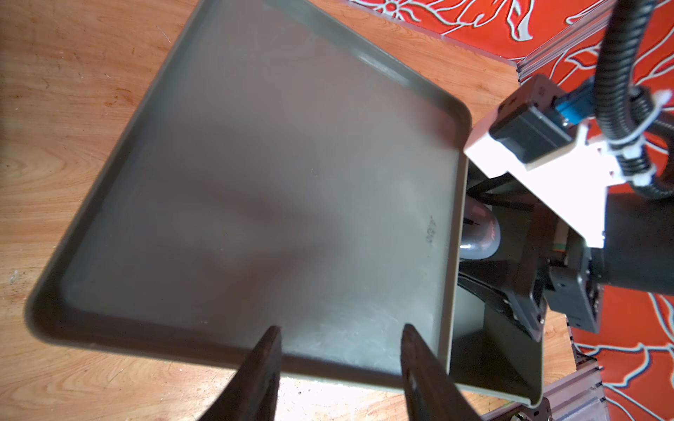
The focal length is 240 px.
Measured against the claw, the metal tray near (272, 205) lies left.
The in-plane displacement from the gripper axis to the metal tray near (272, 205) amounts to 0.037 meters left and 0.029 meters up.
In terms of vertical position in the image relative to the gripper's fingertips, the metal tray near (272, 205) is further up.
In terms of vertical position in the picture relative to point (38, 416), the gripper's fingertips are further up.
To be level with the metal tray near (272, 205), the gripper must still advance 0.054 meters.
